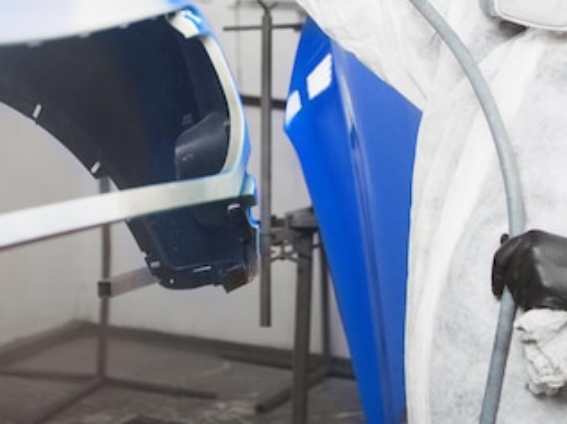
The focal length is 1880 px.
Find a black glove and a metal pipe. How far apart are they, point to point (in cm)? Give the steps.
Black glove: pixel (551, 272), depth: about 260.6 cm
Metal pipe: pixel (263, 167), depth: about 501.4 cm
Difference in the image plane: about 25.3 cm
Depth difference = 501.4 - 260.6 = 240.8 cm
Straight-line distance = sqrt(difference in the image plane^2 + depth difference^2) = sqrt(25.3^2 + 240.8^2) = 242.1 cm
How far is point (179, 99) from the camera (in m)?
2.54
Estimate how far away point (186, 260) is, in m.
2.56
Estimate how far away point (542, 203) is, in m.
2.79
